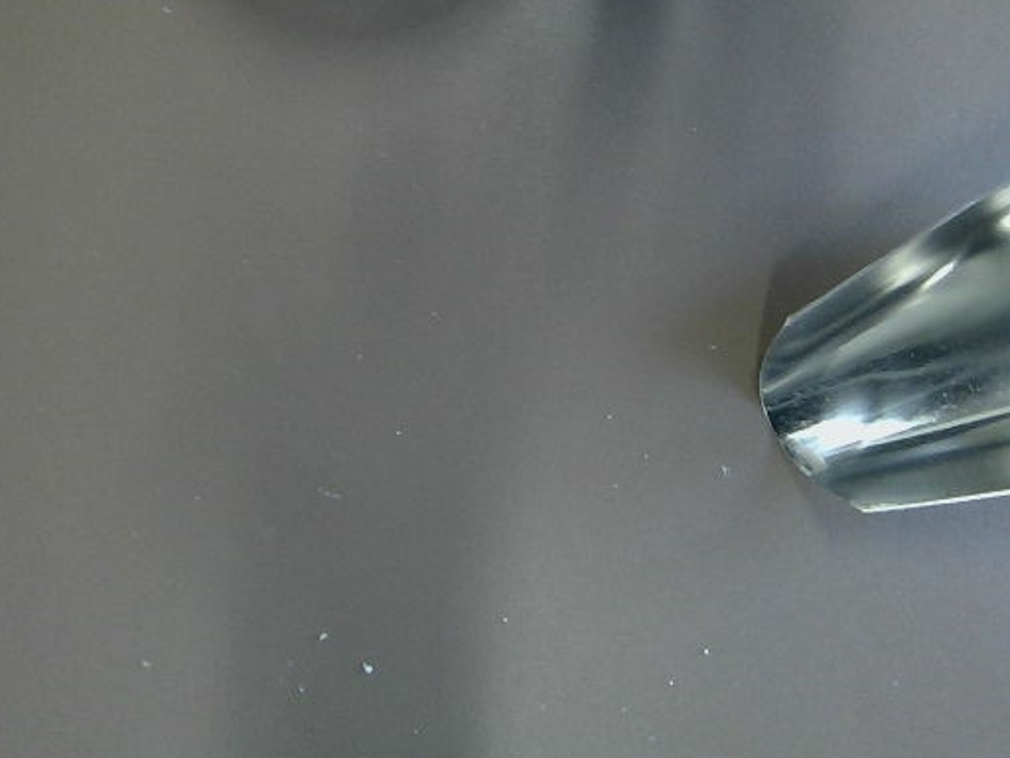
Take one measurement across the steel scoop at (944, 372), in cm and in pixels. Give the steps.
Actual size ≈ 9.2 cm
Endpoints: (927, 231), (960, 499)
Apparent size = sqrt((960 - 927)^2 + (499 - 231)^2) = 270 px
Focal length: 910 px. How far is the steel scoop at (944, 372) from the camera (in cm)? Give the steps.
Depth = focal length * actual size / apparent size = 910 * 9.2 / 270 = 31.0 cm
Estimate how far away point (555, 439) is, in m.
0.32
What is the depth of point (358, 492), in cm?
32.5
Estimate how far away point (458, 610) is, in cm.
32.2
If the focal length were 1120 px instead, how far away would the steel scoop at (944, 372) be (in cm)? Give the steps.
Depth = focal length * actual size / apparent size = 1120 * 9.2 / 270 = 38.2 cm
